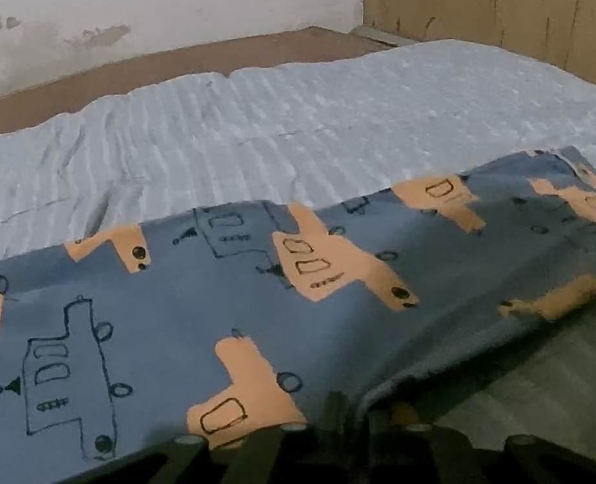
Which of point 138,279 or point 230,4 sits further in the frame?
point 230,4

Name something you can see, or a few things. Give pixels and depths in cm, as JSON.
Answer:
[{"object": "blue pants", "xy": [171, 334], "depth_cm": 20.1}]

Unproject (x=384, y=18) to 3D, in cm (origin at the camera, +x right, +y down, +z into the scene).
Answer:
(24.0, -68.2, 133.9)

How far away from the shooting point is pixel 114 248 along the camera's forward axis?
9.81 inches

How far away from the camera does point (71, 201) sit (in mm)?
363

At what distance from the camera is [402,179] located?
33.1 centimetres

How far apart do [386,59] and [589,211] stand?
1.479 ft

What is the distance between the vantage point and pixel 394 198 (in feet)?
0.926

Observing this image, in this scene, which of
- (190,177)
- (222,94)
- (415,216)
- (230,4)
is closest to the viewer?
(415,216)

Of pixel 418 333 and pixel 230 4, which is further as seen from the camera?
pixel 230 4

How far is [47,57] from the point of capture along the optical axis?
1184mm

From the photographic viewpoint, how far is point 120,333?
204 mm

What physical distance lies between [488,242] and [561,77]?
18.83 inches

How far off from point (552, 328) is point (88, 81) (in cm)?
114.6

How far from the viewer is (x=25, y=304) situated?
0.219m

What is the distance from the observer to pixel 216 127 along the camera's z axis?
0.446m

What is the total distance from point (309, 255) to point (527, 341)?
0.113 m

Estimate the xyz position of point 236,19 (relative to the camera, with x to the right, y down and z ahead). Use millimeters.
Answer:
(-199, -671, 1342)
